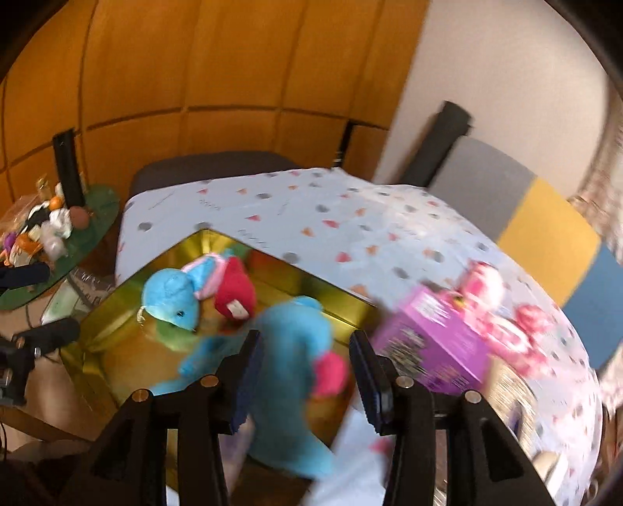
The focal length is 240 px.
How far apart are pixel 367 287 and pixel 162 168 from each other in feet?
2.247

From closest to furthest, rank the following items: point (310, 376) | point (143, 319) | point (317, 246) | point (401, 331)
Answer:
point (310, 376)
point (401, 331)
point (143, 319)
point (317, 246)

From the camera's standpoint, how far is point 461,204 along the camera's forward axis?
0.793m

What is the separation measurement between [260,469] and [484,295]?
33.4 cm

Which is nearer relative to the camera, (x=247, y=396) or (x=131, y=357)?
(x=247, y=396)

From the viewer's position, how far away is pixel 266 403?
164 millimetres

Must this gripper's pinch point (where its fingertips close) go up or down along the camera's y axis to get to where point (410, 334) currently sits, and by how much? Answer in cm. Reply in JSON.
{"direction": "down", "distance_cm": 2.6}

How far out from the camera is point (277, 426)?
0.484 feet

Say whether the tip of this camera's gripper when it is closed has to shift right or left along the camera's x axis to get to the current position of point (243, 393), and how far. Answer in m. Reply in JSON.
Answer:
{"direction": "left", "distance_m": 0.024}

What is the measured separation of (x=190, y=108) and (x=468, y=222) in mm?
1074

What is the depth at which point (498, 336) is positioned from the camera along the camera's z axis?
0.827 ft

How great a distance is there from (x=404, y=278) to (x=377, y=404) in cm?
38.2

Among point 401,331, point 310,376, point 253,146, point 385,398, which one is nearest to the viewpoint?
point 385,398

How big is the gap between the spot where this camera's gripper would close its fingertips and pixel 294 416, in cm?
7.8

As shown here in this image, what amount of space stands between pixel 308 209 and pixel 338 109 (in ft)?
2.572

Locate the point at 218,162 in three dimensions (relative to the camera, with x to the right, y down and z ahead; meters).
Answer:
(-0.282, -0.352, 0.677)

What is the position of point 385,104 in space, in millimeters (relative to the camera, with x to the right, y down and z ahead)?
(444, -940, 1047)

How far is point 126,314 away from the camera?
23.9 cm

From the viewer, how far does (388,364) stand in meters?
0.088

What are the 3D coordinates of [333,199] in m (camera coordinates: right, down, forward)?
(0.069, -0.184, 0.588)

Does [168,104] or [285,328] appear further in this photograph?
[168,104]

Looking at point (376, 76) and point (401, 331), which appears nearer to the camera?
point (401, 331)

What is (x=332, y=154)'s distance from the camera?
3.739ft

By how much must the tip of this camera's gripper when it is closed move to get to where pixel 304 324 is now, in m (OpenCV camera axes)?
(-0.003, 0.016, 0.110)

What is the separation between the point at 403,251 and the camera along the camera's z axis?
0.482m

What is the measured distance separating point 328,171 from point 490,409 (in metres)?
0.792

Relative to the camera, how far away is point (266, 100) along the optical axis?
761 millimetres
